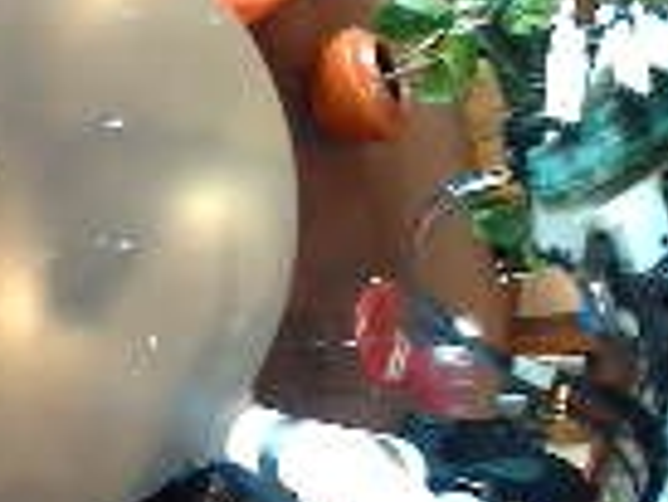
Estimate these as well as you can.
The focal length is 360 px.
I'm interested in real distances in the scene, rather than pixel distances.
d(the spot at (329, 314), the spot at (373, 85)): 1.2 meters
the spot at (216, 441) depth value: 0.4 meters
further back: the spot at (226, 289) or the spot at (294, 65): the spot at (294, 65)
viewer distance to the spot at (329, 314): 2.0 meters
